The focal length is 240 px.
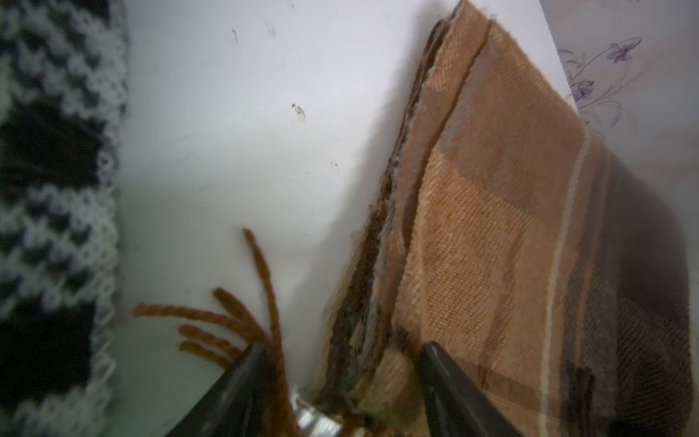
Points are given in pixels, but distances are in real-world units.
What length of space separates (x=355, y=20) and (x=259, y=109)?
0.08m

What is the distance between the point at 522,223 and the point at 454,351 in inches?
3.35

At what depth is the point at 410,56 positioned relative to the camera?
15.0cm

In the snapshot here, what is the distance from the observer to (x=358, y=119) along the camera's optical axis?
0.13 metres

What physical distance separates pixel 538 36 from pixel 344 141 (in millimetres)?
255

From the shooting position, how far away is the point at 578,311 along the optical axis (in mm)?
166

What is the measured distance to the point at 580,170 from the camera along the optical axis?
0.19 m

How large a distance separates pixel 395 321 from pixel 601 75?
40.0cm

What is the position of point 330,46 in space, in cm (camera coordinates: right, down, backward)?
(-0.8, -8.1, -12.5)

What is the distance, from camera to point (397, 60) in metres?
0.14

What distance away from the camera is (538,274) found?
149 millimetres

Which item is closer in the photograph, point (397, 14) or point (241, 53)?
point (241, 53)

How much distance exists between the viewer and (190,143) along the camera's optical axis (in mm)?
92

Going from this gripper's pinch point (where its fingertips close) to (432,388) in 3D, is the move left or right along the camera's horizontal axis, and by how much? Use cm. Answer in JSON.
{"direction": "right", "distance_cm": 2.6}

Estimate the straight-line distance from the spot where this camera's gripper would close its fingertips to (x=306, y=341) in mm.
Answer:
20

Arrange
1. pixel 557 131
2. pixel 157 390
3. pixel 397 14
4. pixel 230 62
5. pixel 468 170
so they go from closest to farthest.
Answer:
pixel 157 390, pixel 230 62, pixel 468 170, pixel 397 14, pixel 557 131

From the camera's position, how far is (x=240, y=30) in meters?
0.11

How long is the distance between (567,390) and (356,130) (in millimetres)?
193

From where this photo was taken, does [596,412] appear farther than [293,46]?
Yes

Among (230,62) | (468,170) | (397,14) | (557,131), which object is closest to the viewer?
(230,62)

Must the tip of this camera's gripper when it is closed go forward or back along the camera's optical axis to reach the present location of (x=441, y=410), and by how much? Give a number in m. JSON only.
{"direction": "back", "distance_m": 0.026}

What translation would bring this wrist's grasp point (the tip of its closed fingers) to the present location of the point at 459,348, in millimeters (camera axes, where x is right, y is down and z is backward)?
(51, 5, -15)

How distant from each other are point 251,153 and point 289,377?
8.7cm

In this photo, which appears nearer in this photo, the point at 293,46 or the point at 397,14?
the point at 293,46

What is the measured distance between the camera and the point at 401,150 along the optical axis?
0.11m

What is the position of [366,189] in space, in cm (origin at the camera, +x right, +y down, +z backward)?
(1.0, -1.3, -12.5)

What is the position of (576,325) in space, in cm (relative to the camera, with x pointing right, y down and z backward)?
(15.3, 6.9, -16.3)
